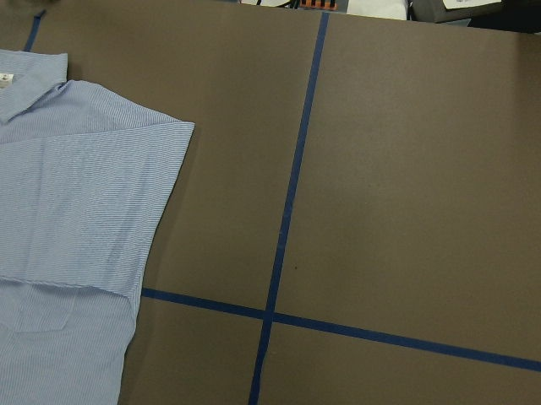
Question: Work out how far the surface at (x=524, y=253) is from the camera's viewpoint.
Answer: about 43.0 centimetres

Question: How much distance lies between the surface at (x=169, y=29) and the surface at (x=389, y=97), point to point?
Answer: about 30.9 centimetres

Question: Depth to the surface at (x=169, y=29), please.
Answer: about 53.4 centimetres

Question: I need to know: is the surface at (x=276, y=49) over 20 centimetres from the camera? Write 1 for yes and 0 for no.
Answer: 1

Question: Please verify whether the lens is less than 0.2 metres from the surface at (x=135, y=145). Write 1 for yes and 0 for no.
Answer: 0

